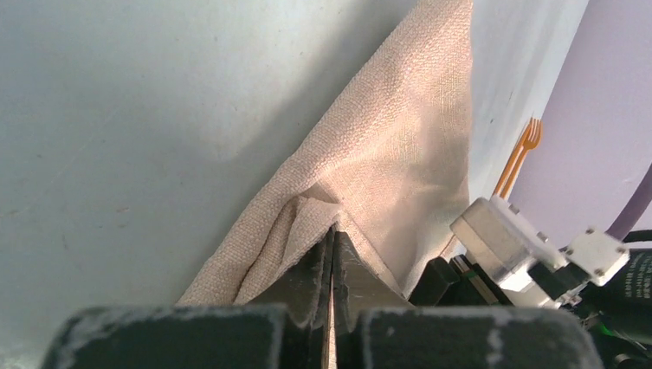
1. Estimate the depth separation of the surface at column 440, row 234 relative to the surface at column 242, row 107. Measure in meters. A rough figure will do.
0.17
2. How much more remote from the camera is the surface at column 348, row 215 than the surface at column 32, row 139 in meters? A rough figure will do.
0.09
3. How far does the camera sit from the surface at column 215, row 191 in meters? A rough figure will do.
0.10
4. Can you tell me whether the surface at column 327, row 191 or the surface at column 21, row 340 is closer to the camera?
surface at column 21, row 340
